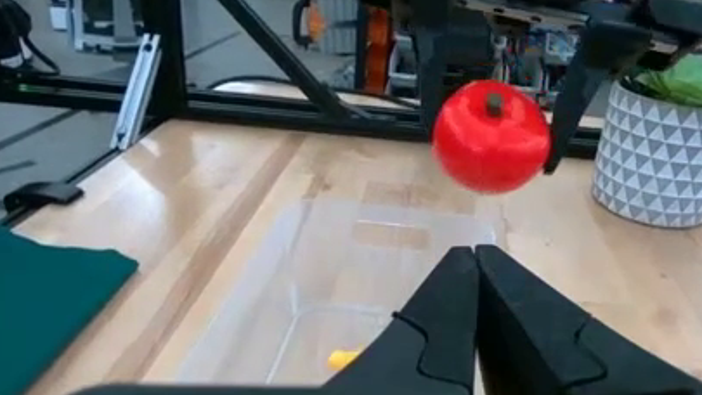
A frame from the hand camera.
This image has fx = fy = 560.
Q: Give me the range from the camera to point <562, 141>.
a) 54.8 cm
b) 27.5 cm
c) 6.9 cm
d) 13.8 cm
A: b
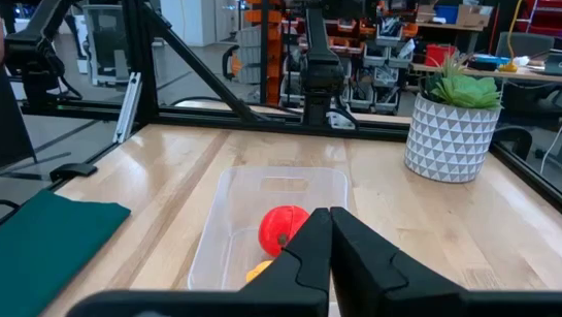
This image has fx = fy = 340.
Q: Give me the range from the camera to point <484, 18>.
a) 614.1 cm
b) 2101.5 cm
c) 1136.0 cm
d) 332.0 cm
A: d
